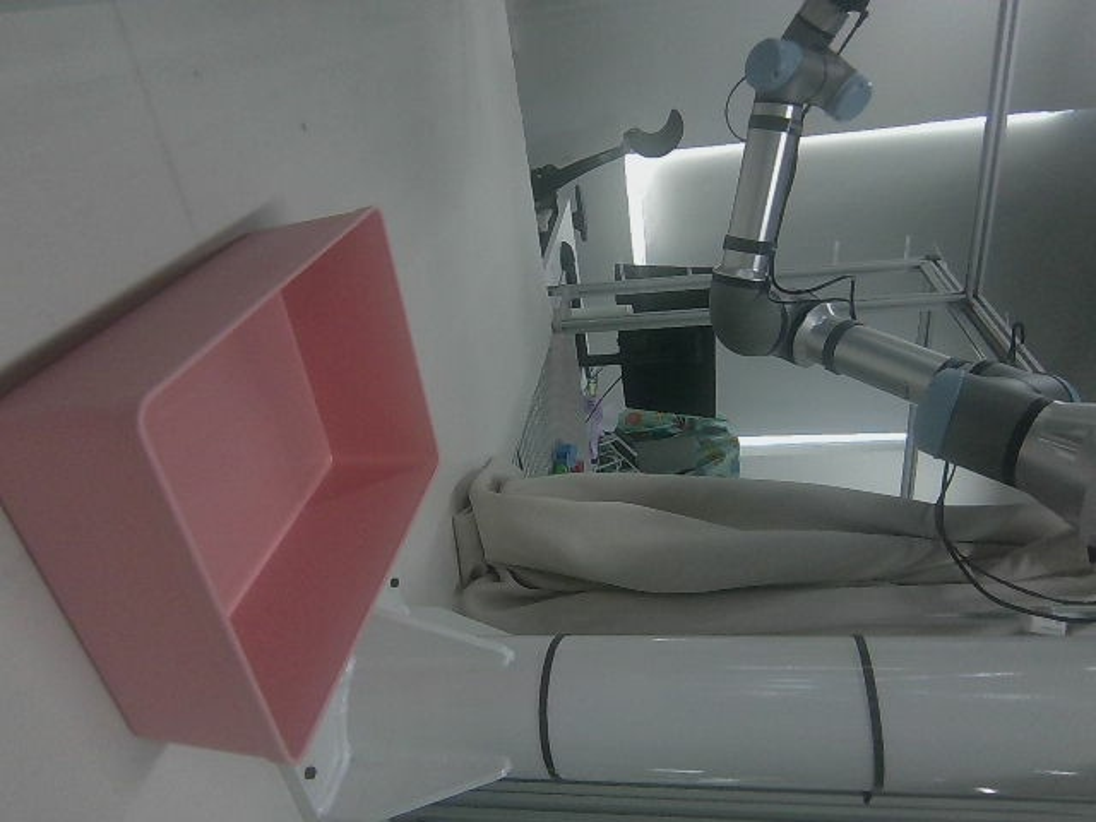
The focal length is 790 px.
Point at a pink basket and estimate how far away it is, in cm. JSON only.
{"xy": [218, 470], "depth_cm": 55.9}
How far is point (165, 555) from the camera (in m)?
0.38
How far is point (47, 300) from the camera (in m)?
0.42
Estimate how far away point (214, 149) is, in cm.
57.4
